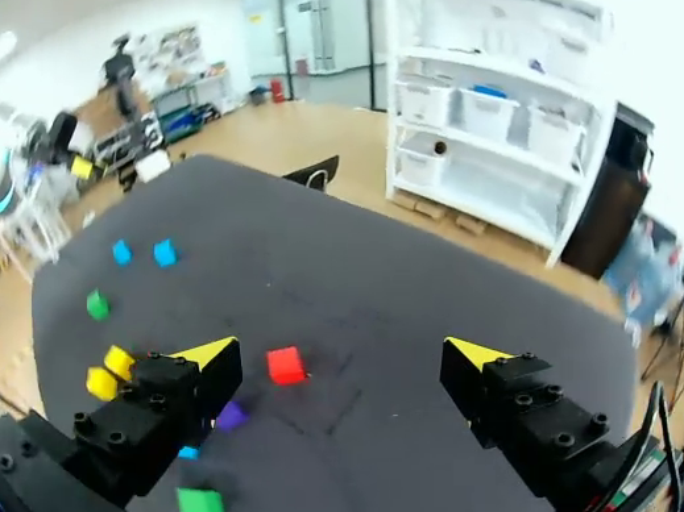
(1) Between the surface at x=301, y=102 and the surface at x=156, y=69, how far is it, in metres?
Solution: 2.490 metres.
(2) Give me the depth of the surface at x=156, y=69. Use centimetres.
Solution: 274.9 centimetres.
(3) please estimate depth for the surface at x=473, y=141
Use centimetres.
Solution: 115.3 centimetres.
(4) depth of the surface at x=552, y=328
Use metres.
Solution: 0.281 metres.
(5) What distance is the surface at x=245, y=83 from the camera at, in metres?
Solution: 4.069 metres.
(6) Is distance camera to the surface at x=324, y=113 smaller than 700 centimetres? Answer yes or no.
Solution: Yes.
